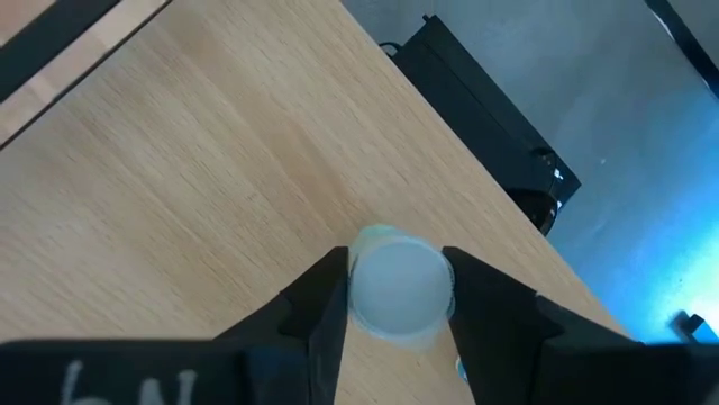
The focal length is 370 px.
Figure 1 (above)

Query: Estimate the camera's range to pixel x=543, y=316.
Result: ~6.3 centimetres.
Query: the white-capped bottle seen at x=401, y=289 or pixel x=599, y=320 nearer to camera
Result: The white-capped bottle seen at x=401, y=289.
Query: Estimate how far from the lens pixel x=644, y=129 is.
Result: ~125.8 centimetres.
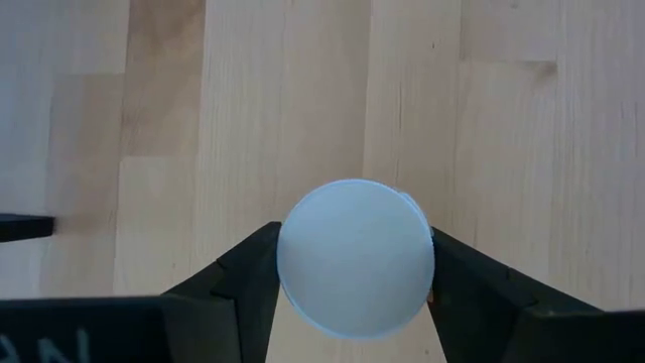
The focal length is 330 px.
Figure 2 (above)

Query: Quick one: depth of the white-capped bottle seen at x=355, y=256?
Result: ~9.0 centimetres.
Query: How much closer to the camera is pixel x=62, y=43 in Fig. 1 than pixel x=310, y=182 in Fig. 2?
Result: 6.7 centimetres.
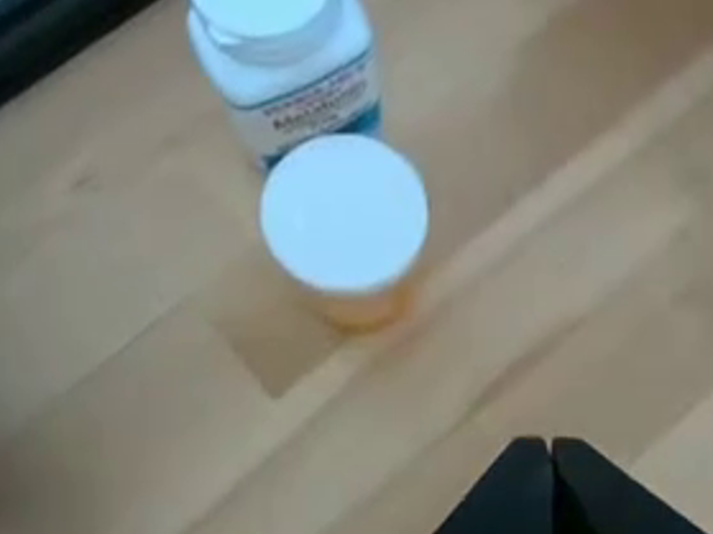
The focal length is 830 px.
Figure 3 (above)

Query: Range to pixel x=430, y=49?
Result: ~31.1 centimetres.
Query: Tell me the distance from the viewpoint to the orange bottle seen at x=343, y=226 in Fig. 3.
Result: ~22.5 centimetres.
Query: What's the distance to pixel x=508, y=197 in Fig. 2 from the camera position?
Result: ~16.3 centimetres.
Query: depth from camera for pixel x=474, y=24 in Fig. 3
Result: ~31.2 centimetres.
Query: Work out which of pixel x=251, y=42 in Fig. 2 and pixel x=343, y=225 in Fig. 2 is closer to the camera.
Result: Pixel x=343, y=225 in Fig. 2.
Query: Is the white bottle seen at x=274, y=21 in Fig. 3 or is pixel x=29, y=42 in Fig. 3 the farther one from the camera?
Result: Pixel x=29, y=42 in Fig. 3.
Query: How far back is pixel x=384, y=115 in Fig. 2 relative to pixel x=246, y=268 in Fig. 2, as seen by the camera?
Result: ~9.8 centimetres.
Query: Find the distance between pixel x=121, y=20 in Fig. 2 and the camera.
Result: ~19.0 centimetres.
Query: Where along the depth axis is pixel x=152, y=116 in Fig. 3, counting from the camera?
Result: ~31.2 centimetres.
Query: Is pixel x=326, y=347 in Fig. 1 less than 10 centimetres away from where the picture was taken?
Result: Yes.
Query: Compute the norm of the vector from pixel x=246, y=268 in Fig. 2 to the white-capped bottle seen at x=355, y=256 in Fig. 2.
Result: ~3.1 centimetres.
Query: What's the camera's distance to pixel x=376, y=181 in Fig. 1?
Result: ~15.7 centimetres.
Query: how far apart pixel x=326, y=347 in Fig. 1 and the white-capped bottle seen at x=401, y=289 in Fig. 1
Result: ~2.6 centimetres.
